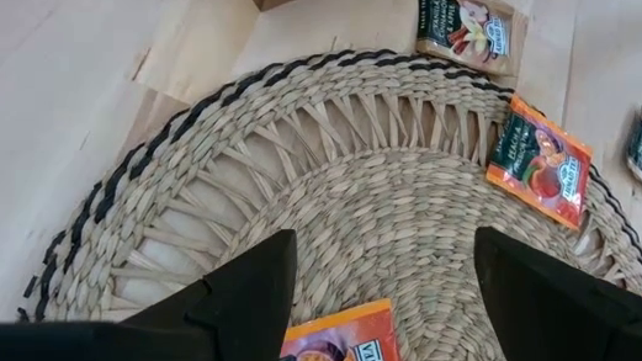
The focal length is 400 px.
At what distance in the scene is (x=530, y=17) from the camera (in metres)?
0.292

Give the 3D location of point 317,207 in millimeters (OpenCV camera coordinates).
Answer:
(-1, 14, 204)

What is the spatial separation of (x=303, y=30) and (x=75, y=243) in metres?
0.157

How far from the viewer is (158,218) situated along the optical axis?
18.4cm

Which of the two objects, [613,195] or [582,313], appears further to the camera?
[613,195]

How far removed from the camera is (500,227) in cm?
23.4

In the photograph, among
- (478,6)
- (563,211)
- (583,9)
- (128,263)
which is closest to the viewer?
(128,263)

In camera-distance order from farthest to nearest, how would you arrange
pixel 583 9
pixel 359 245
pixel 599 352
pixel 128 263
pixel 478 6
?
pixel 583 9
pixel 478 6
pixel 359 245
pixel 128 263
pixel 599 352

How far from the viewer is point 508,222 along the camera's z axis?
236mm

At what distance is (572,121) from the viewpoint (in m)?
0.280

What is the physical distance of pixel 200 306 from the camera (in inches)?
2.59

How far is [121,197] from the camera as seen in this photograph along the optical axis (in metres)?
0.182

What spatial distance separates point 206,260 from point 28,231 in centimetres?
7.1

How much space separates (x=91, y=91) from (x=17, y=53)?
0.033 meters

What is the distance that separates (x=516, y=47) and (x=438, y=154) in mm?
117

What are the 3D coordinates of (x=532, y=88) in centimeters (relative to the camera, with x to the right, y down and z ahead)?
(15.3, -6.7, 27.6)

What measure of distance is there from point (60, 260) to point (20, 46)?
0.098 m

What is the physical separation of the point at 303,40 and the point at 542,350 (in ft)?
0.659

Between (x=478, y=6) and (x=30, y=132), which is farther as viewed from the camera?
(x=478, y=6)

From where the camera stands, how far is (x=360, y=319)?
0.630 ft

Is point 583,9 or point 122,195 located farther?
point 583,9

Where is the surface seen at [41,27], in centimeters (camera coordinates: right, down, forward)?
(-12.8, -7.0, 19.2)

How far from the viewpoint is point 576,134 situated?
278 mm
